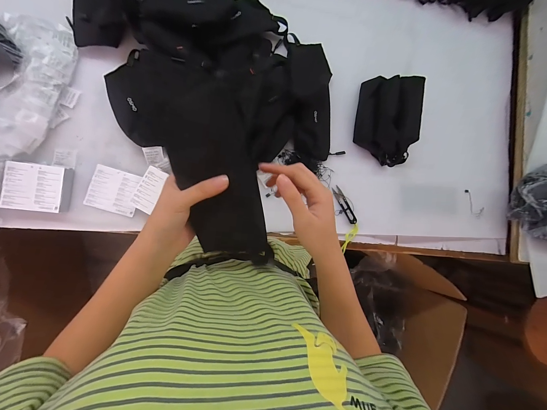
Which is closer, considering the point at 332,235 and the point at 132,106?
the point at 332,235

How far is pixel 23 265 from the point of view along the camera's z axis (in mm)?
765

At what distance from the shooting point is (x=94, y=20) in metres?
0.461

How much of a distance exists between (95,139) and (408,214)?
77.8cm

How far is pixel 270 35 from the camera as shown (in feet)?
1.840

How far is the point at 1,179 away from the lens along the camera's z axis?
0.452 meters

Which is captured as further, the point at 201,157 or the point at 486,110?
the point at 486,110

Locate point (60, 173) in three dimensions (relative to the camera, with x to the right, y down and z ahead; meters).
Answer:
(-0.420, -0.063, 0.466)

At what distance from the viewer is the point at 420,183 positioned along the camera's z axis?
0.644 meters

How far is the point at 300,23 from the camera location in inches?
23.39

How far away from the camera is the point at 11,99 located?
44.6cm

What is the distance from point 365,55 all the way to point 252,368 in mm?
703

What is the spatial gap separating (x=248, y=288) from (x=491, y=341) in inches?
63.13

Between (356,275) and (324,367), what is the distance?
2.834 ft

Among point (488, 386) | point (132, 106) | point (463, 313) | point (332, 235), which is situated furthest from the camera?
point (488, 386)

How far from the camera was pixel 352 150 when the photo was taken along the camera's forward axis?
0.602 m

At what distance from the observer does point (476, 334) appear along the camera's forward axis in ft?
4.282

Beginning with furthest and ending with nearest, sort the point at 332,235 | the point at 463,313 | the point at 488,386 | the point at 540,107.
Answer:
the point at 488,386
the point at 463,313
the point at 540,107
the point at 332,235

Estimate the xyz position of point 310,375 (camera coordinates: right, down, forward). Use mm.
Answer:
(30, 137, 190)

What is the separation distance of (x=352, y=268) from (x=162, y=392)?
91.6 cm

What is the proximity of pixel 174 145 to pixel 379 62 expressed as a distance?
542 millimetres

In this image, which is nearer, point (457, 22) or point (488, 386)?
point (457, 22)

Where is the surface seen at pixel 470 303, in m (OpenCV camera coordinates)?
(1.141, 0.571, 1.369)
